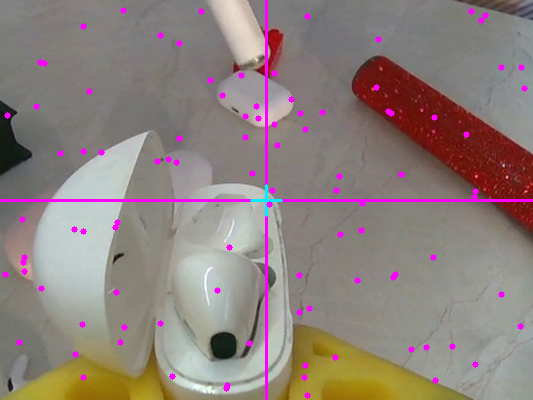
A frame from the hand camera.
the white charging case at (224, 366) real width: 4 centimeters
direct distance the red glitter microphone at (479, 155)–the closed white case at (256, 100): 16 centimeters
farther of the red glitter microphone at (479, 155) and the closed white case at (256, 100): The closed white case
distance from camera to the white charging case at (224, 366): 6 centimeters
